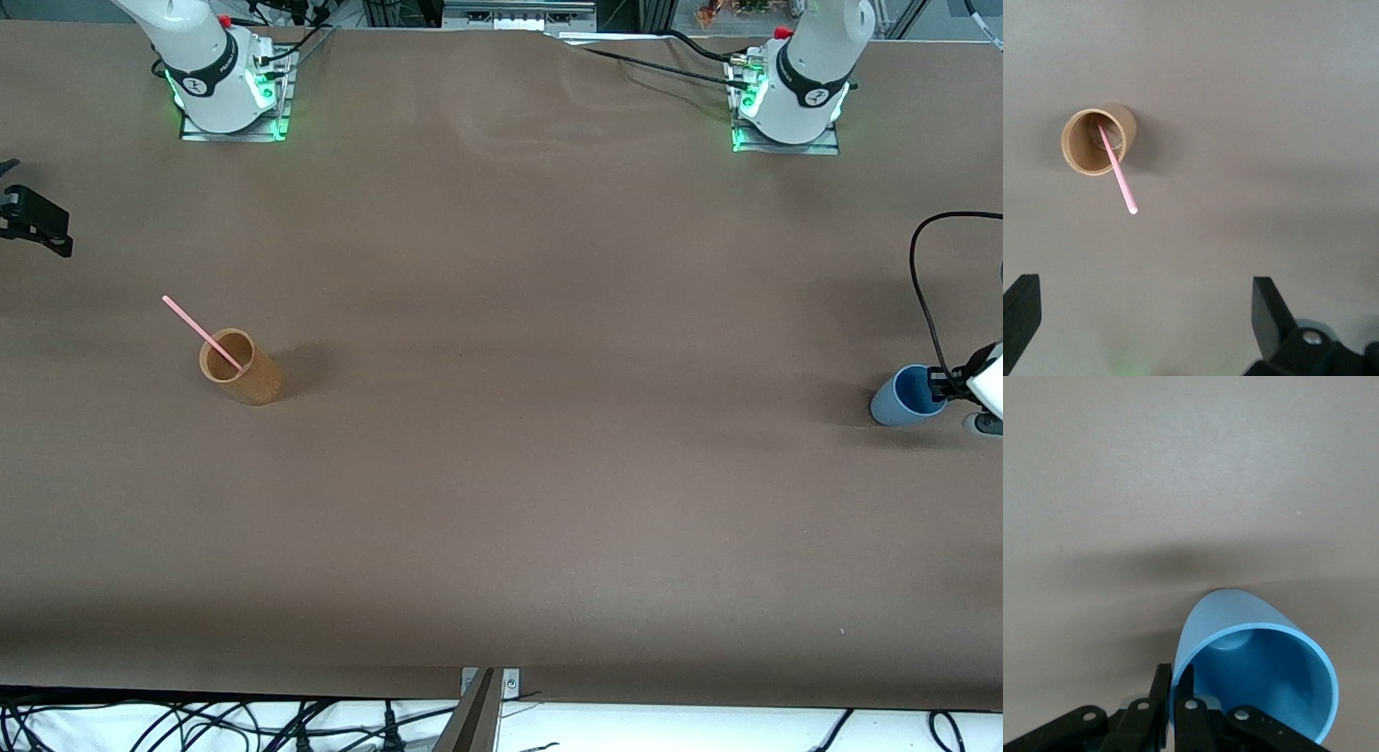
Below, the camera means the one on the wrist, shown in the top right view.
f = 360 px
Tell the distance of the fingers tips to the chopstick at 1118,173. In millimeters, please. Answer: 266
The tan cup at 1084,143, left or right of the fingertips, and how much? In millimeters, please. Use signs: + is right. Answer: -110
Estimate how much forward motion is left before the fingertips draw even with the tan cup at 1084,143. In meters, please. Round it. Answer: 0.34
